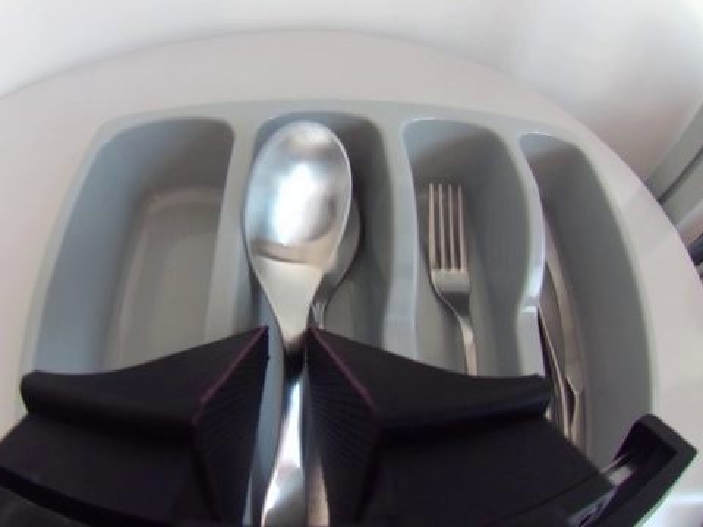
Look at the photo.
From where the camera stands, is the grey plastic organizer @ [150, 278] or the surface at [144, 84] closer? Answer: The grey plastic organizer @ [150, 278].
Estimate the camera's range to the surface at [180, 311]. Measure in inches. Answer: 5.9in.
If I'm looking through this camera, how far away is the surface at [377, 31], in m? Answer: 0.317m.
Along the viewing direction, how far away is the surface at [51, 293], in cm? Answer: 9.5cm.
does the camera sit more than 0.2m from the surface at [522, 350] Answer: No.
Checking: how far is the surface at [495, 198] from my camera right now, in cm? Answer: 15.7cm.
